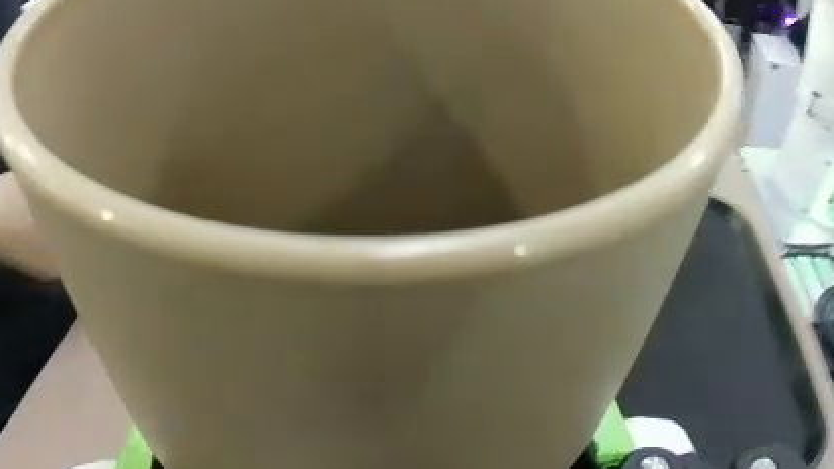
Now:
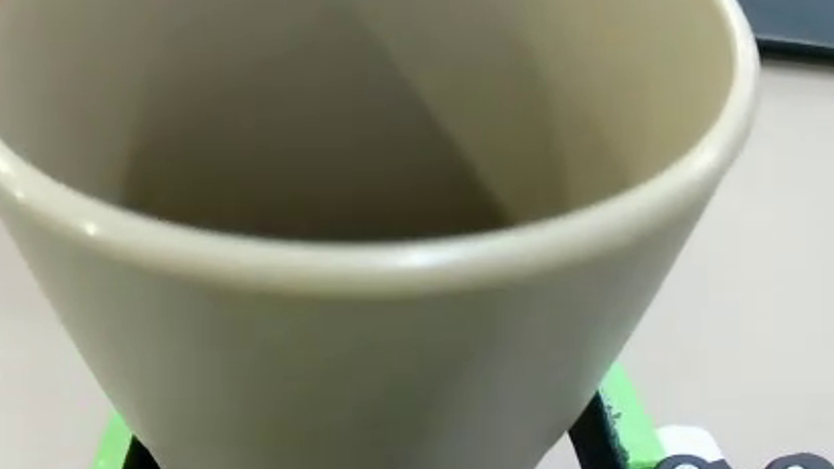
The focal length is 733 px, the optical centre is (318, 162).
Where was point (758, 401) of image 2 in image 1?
out of view
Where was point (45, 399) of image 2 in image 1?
out of view
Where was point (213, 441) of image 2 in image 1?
on the gripper
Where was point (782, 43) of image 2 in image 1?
out of view
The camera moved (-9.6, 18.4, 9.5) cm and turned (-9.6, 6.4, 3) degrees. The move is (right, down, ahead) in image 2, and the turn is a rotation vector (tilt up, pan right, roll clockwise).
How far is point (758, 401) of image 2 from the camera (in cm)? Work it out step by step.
Match in image 1: out of view, so can't triangulate
Depth: about 19.9 cm
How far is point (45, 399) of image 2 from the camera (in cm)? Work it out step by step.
Match in image 1: out of view, so can't triangulate
Depth: about 21.2 cm
